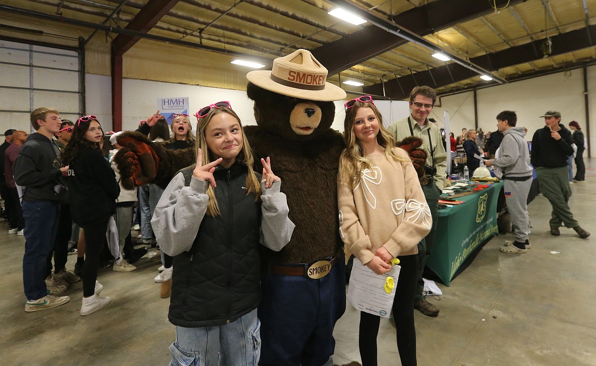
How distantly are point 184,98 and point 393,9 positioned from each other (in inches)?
185

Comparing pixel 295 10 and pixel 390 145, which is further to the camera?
pixel 295 10

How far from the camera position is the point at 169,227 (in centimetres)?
103

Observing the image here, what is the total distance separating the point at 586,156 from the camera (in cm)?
1241

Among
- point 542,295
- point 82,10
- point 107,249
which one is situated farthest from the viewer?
point 82,10

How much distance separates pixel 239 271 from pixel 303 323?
373 millimetres

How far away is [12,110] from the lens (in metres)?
6.11

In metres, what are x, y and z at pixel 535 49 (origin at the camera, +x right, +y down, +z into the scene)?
(6.87, -3.86, 8.88)

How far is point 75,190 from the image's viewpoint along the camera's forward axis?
2.37 m

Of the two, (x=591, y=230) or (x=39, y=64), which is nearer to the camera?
(x=591, y=230)

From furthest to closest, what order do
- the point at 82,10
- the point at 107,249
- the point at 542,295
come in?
the point at 82,10 > the point at 107,249 > the point at 542,295

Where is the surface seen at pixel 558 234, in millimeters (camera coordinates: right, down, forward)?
(3590, 707, 4230)

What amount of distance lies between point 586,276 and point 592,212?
3242mm

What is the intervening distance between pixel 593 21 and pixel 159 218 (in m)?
11.1

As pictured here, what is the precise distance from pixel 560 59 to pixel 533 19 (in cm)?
545

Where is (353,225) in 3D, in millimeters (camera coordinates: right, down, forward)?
(244, 188, 1352)

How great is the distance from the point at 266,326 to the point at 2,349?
214 cm

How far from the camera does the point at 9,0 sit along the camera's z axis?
537 centimetres

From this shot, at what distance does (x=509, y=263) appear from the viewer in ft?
11.0

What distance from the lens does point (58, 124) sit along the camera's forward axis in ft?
8.66

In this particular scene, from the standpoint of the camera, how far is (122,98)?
23.2 ft

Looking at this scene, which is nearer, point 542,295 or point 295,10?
point 542,295

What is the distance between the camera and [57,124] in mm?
2629
